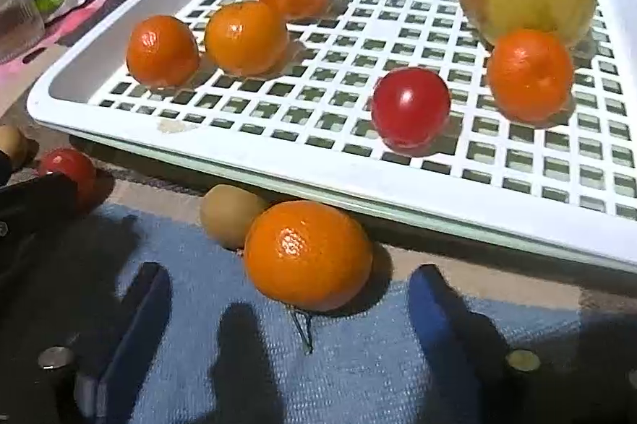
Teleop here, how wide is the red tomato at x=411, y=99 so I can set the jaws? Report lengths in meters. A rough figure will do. 0.03 m.
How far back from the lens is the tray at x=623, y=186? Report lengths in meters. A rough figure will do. 0.13 m.
